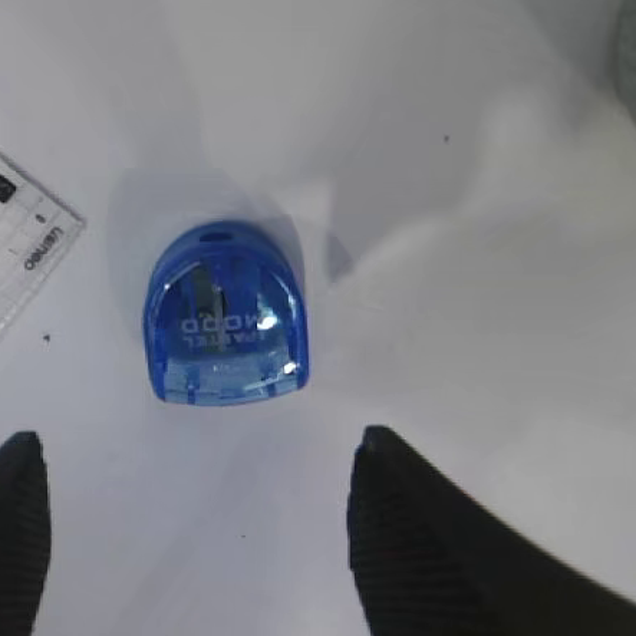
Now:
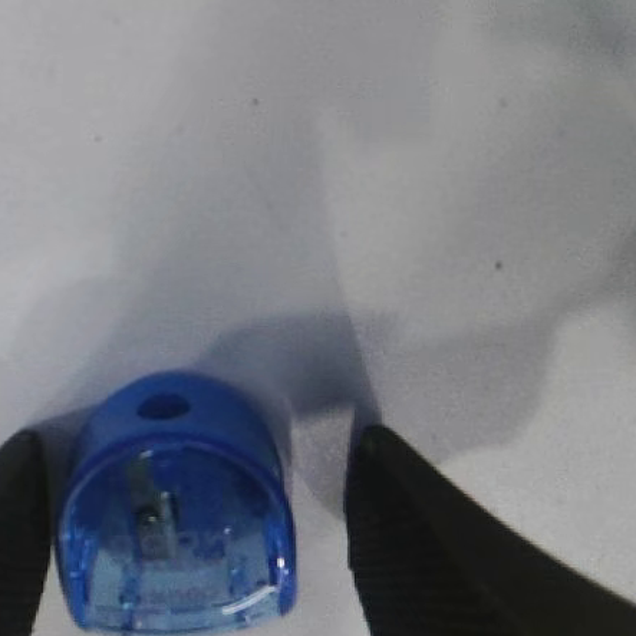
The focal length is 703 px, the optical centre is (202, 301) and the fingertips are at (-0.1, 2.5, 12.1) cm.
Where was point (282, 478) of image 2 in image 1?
[299, 293]
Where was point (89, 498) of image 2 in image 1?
[165, 300]
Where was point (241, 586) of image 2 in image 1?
[271, 370]
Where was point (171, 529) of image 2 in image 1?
[221, 323]
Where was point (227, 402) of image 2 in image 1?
[260, 239]
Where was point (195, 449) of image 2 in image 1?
[240, 257]
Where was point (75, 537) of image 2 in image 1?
[156, 334]
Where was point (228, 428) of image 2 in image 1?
[262, 250]
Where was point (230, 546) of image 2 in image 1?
[262, 340]
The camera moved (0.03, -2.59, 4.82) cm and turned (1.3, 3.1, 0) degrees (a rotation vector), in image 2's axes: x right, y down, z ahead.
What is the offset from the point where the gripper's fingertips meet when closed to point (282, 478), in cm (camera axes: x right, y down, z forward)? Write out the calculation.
Same point in image 1: (299, 293)
Lens distortion: small
Without the rotation = (299, 293) rotated by (-1.3, -3.1, 0) degrees = (260, 309)
Shift in y = 309 − 478 = -169 px
Pixels from centre = 309 − 301 = 8 px
Depth = (focal length × move down − pixels from centre × move ahead) / shift = (703 × (-2.59) − 8 × 4.82) / (-169) = (-1820.77 − 38.56) / (-169) = -1859.33 / (-169) = 11.0 cm
Right of the camera = (x − centre x) × depth / focal length = (282 − 202) × 11.0 / 703 = 1.3 cm
Down from the camera = (y − centre y) × depth / focal length = (478 − 301) × 11.0 / 703 = 2.8 cm
Offset = (right, down, depth) − fingertips = (1.3, 2.8, 11.0) − (-0.1, 2.5, 12.1) = (1.4, 0.3, -1.1) cm
Would the fingertips close on that exact spot? yes
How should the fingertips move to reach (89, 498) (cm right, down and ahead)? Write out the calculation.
Same point in image 1: (165, 300)
Lens distortion: small
Without the rotation = (165, 300) rotated by (-1.3, -3.1, 0) degrees = (127, 316)
Shift in y = 316 − 498 = -182 px
Pixels from centre = 316 − 301 = 15 px
Depth = (focal length × move down − pixels from centre × move ahead) / shift = (703 × (-2.59) − 15 × 4.82) / (-182) = (-1820.77 − 72.3) / (-182) = -1893.07 / (-182) = 10.4 cm
Right of the camera = (x − centre x) × depth / focal length = (89 − 202) × 10.4 / 703 = -1.7 cm
Down from the camera = (y − centre y) × depth / focal length = (498 − 301) × 10.4 / 703 = 2.9 cm
Offset = (right, down, depth) − fingertips = (-1.7, 2.9, 10.4) − (-0.1, 2.5, 12.1) = (-1.6, 0.4, -1.7) cm
Would the fingertips close on that exact spot? yes
